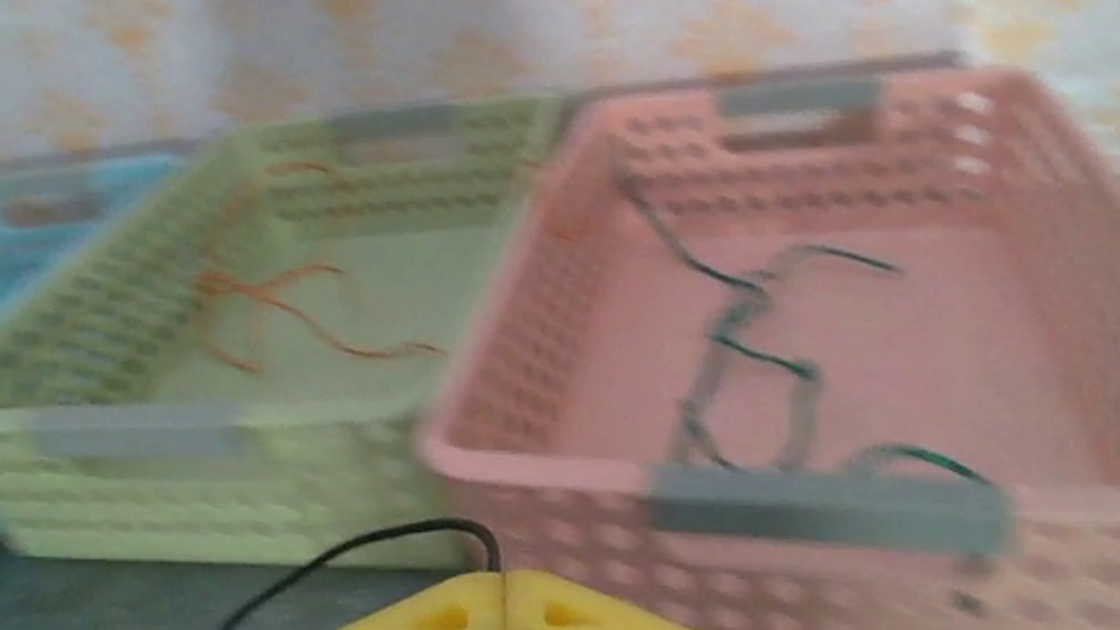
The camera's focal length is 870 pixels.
<question>If you stood in front of the camera looking at it, would the grey handle strip at (830,509) be on your right?</question>
<answer>no</answer>
<question>Sorting detections by x descending, would the green basket at (105,438) come after or before an object sitting exactly at the image centre?</question>
<answer>after</answer>
